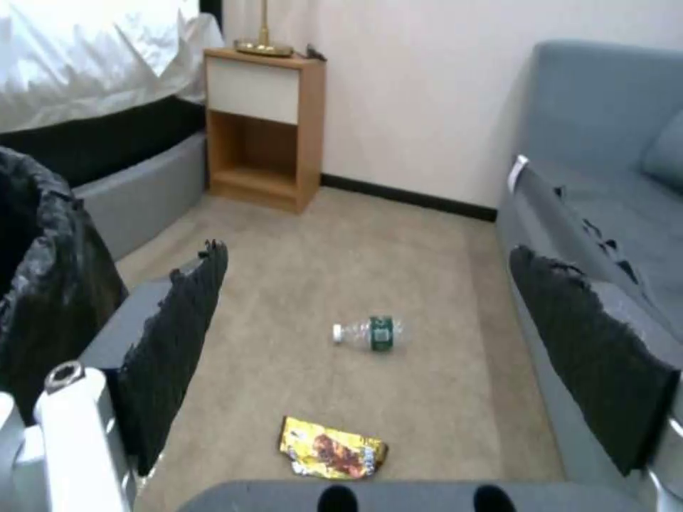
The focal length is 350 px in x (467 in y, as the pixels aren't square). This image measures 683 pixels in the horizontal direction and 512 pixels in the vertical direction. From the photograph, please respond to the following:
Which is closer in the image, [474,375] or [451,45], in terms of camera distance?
[474,375]

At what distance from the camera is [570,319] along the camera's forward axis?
0.092m

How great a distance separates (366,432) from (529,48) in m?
1.280

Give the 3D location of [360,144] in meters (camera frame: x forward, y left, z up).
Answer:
(1.612, -0.077, 0.397)

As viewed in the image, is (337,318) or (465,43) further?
(465,43)

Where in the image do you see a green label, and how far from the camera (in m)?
(375, 331), 0.853 m

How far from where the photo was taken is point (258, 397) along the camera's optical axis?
28.88 inches

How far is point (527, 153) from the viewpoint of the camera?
1322 millimetres

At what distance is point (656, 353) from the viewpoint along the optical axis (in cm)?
7.2

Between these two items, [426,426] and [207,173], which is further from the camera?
[207,173]

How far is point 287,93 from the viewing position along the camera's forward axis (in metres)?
1.275

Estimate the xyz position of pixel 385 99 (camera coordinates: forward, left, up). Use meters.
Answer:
(1.526, -0.186, 0.525)

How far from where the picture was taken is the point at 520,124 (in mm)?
1365

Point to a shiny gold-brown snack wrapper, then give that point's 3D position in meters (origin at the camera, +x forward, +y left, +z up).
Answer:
[332, 451], at (0.641, 0.021, -0.270)

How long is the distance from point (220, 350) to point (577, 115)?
132.7 cm

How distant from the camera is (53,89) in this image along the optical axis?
0.799 meters

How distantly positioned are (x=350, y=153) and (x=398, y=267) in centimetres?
60.9

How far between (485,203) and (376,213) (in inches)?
19.85

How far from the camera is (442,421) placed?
743 millimetres
